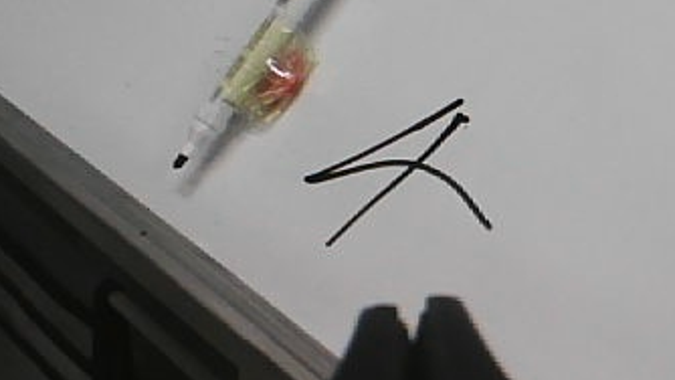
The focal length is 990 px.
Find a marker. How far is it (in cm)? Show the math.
Position in the image: (267, 73)
Endpoints: (245, 47), (300, 86)
Apparent size = sqrt((300 - 245)^2 + (86 - 47)^2) = 67 px
True size ≈ 3.1 cm
Distance = focal length * true size / apparent size = 990 * 3.1 / 67 = 45.8 cm
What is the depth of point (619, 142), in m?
0.392
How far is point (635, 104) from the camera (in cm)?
39.6
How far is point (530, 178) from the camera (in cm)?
40.1
